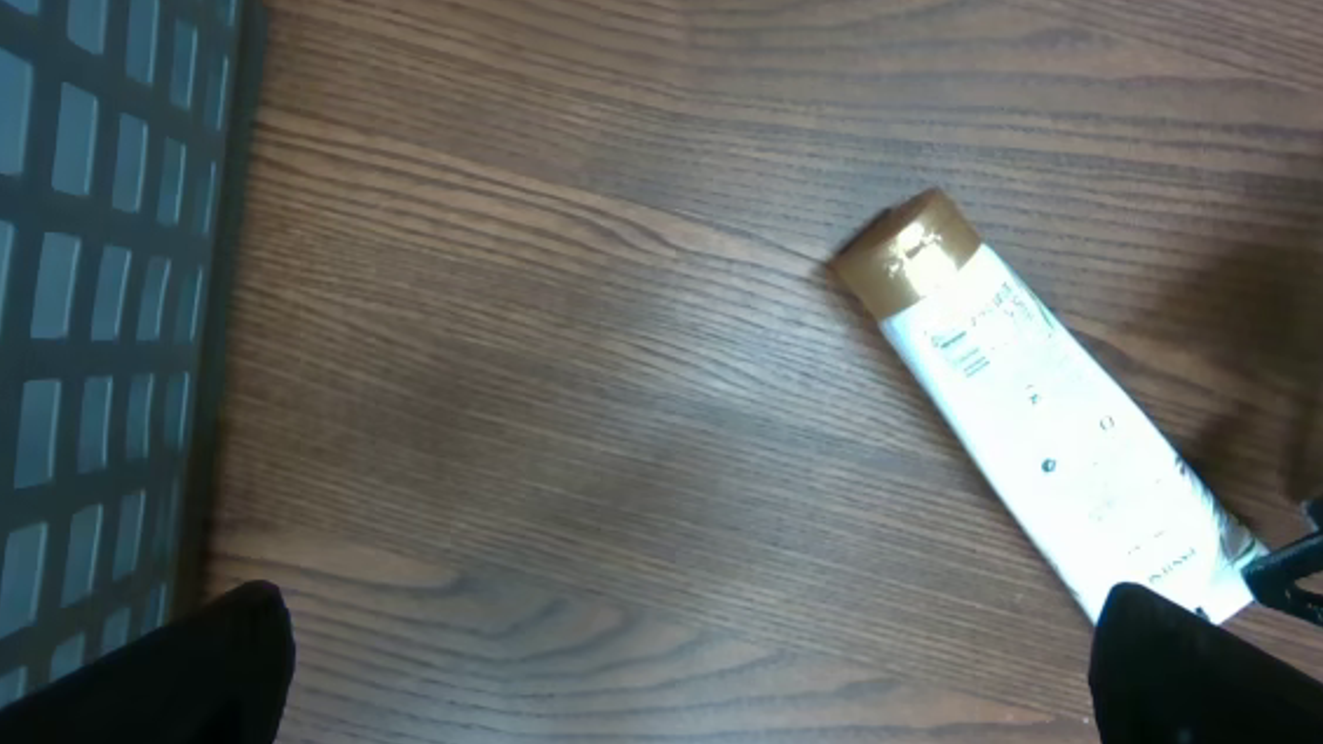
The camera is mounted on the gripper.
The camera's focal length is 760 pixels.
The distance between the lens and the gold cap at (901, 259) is 29.1 centimetres.
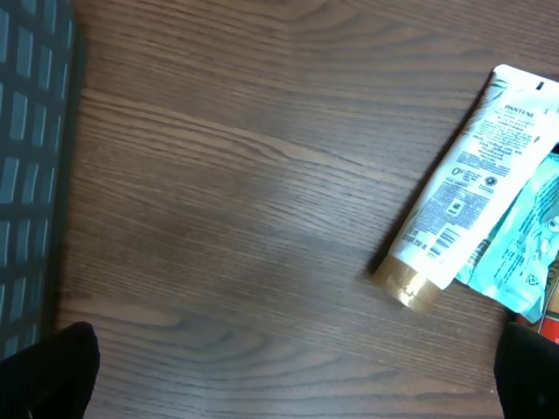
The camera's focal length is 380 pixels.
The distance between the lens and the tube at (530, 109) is 28.7 centimetres.
